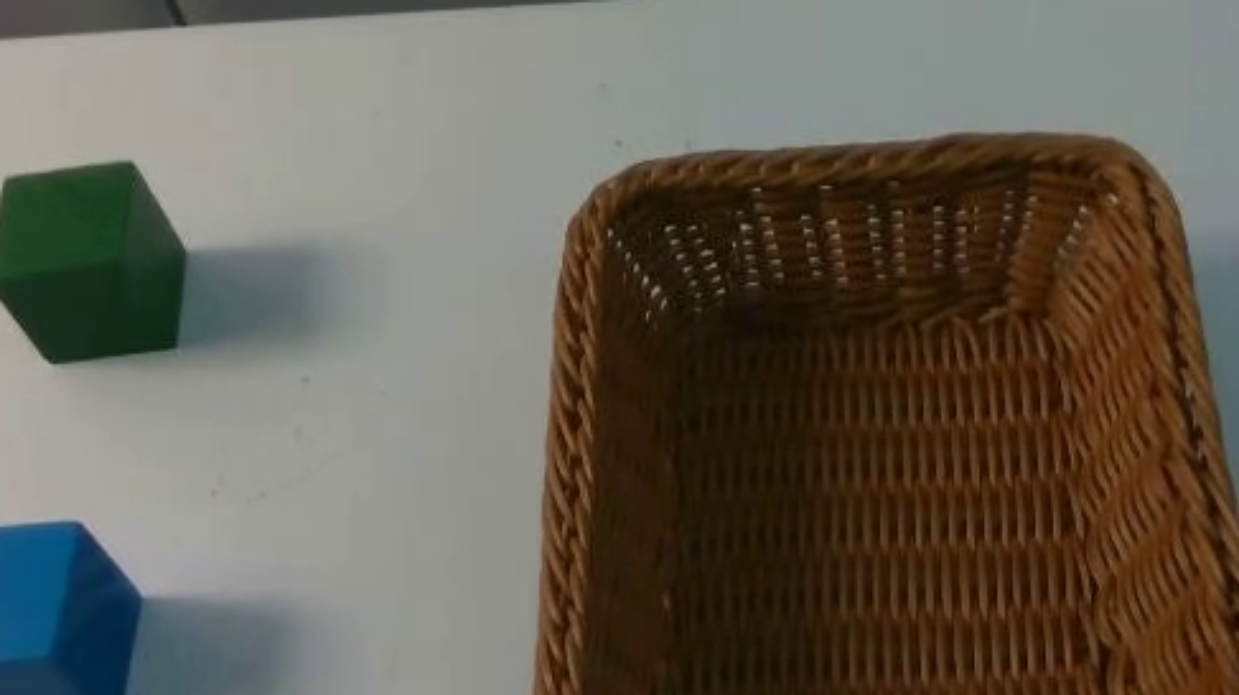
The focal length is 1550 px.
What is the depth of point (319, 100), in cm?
65.5
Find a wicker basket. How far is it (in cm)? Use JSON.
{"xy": [906, 663], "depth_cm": 49.1}
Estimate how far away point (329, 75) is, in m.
0.66
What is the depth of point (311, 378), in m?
0.58
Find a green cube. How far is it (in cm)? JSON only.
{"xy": [85, 260], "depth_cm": 55.1}
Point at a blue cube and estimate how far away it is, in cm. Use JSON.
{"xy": [24, 612], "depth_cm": 47.8}
